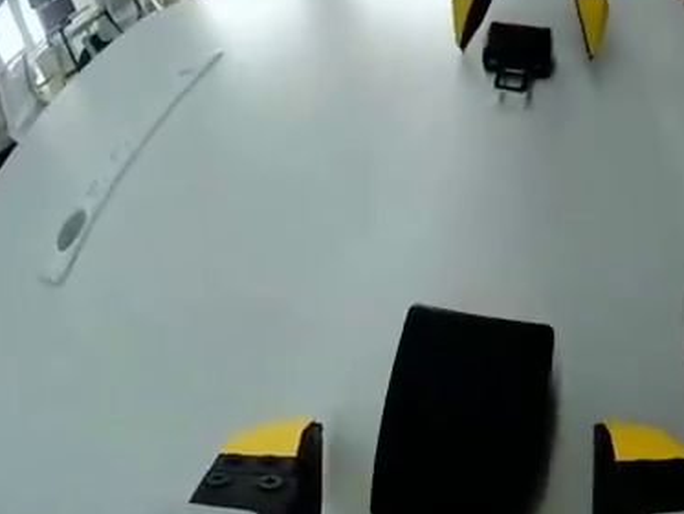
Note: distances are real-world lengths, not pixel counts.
The vector from pixel [617, 239] to pixel [138, 206] has a length of 311 mm.
Pixel [628, 413] is at a depth of 109 mm.
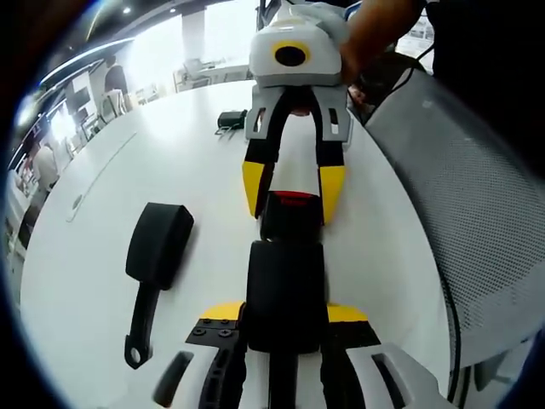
The vector from pixel [289, 199] to pixel [162, 262] has a length of 114 mm.
Pixel [240, 118] is at a depth of 266 mm.
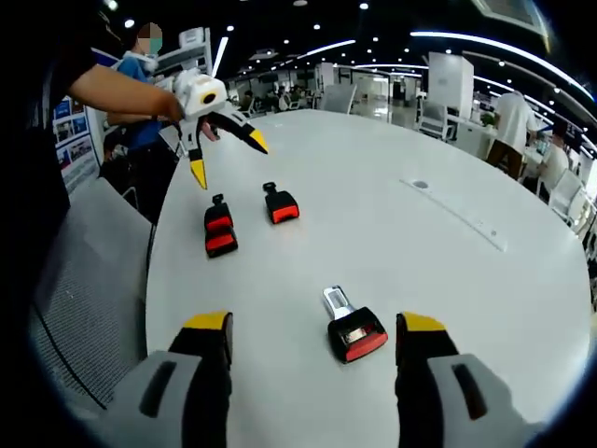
The vector from pixel [273, 80] to pixel [341, 91] has a length of 5759 mm.
Pixel [281, 106] is at a depth of 5028 mm.
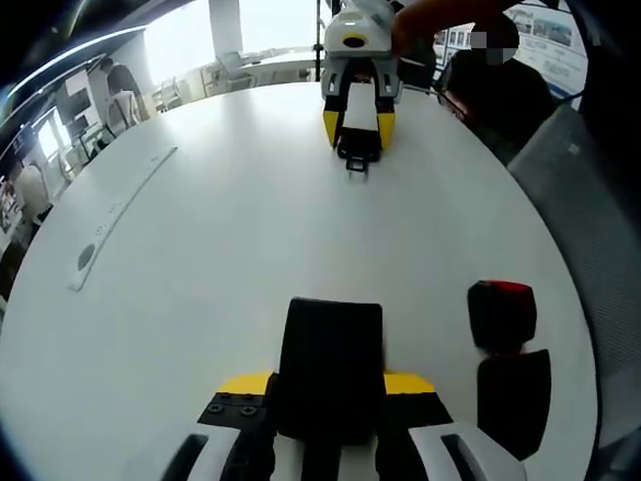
The vector from pixel [260, 247] to pixel [468, 191] has a length of 240 mm.
Pixel [260, 247] is at a depth of 186 mm.
